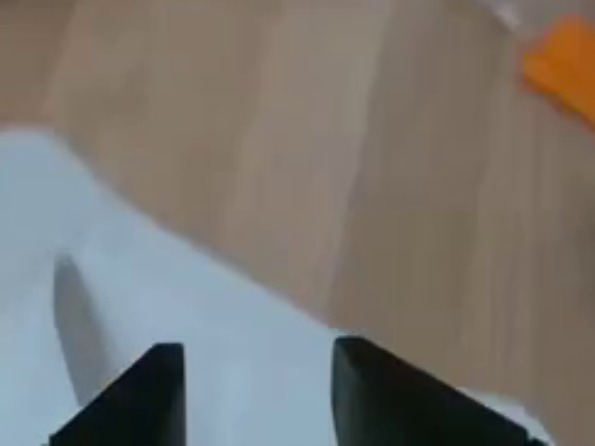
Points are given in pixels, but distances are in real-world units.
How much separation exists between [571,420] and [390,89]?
143mm

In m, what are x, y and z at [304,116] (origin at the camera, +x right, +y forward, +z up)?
(0.002, 0.331, 0.044)

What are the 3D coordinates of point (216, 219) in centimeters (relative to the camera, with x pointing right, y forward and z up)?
(-3.3, 31.4, 0.1)

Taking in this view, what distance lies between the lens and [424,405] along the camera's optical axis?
8.5cm

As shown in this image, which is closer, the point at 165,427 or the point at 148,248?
the point at 165,427

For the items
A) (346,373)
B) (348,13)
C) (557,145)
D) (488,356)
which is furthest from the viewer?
(348,13)

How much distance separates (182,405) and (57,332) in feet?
0.723

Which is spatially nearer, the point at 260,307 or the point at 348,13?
the point at 260,307

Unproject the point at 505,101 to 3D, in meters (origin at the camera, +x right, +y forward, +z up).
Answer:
(0.080, 0.328, 0.048)

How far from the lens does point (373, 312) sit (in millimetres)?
295

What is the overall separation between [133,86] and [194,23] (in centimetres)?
4.1

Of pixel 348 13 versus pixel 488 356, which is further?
pixel 348 13

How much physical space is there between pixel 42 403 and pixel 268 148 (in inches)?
5.28

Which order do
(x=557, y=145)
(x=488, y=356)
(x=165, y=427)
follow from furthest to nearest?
1. (x=557, y=145)
2. (x=488, y=356)
3. (x=165, y=427)

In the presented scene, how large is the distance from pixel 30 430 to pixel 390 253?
0.149 meters

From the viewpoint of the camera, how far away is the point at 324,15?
13.80 inches

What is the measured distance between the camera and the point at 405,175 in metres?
0.317

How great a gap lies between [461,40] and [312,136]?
7.5cm

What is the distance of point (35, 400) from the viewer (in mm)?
287

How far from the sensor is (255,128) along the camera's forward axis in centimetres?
33.0

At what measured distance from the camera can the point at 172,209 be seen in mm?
317

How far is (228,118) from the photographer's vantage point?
13.10 inches

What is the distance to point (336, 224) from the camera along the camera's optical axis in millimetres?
310
